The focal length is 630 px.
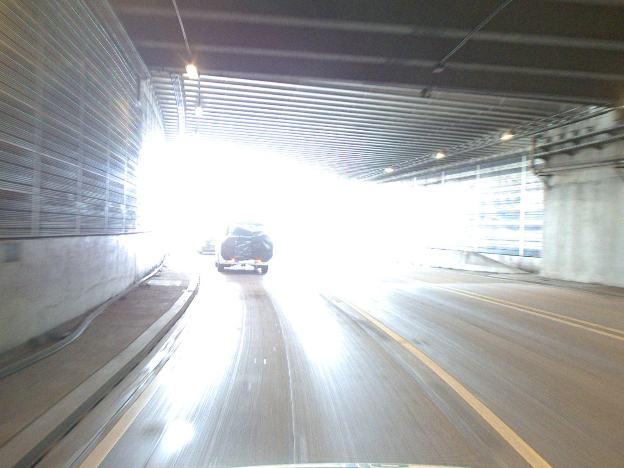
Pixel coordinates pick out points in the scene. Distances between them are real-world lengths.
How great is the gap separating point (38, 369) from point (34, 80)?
3.36 meters

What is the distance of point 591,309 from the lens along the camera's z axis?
41.0 ft

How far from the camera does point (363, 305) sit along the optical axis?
1294 cm

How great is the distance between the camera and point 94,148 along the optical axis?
1070 centimetres

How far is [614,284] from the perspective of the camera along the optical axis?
17842 millimetres

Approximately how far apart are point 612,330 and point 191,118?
1739cm

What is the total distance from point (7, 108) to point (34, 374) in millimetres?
2792

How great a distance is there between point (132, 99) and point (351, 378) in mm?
10043

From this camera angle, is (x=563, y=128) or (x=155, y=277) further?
(x=563, y=128)

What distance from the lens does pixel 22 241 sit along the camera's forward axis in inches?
294

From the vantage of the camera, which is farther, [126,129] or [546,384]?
[126,129]

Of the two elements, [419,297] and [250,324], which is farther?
[419,297]

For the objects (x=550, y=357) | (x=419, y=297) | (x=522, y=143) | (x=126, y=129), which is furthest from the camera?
(x=522, y=143)

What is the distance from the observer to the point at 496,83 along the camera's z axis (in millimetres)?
15698

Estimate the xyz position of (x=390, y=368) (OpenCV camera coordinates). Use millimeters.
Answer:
(878, 1436, 7046)

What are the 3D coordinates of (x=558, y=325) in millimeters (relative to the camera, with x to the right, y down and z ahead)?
(4029, 1426, 10213)

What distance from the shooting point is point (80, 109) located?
9788 millimetres

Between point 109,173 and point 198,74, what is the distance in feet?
11.2

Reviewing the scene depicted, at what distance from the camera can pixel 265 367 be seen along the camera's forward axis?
280 inches

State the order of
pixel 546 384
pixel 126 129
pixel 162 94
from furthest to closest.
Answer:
1. pixel 162 94
2. pixel 126 129
3. pixel 546 384

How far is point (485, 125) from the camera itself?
21.6m

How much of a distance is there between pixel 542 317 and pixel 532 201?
15006 mm

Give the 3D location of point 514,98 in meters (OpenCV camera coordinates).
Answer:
(5.59, -3.57, 17.27)
